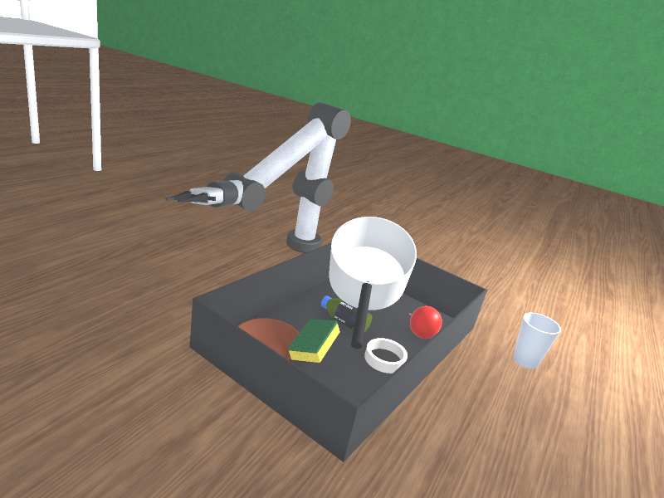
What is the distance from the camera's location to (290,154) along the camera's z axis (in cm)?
133.8

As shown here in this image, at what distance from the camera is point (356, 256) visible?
124.4cm

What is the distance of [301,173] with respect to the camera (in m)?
1.444

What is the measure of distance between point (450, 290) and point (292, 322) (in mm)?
434

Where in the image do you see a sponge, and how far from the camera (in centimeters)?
[314,340], 95.1 centimeters

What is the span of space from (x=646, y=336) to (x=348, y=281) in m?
0.954

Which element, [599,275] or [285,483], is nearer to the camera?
[285,483]

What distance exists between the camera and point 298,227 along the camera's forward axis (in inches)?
58.69

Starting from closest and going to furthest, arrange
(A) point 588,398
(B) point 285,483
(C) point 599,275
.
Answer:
(B) point 285,483
(A) point 588,398
(C) point 599,275

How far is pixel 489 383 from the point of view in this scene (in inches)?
42.27

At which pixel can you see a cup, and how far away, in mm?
(534, 339), 1110 mm

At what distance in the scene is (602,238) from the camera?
2.167 meters

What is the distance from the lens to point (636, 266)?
75.39 inches

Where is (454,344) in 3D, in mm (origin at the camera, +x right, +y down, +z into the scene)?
(294, 230, 1158)

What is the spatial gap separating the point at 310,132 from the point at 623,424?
3.378 feet

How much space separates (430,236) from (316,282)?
65.9 centimetres

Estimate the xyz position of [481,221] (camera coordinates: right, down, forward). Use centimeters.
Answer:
(64.7, -12.0, 208.1)

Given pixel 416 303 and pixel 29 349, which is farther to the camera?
pixel 416 303

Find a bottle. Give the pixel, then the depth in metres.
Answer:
(343, 312), 1.147 metres

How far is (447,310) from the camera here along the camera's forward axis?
1.297m
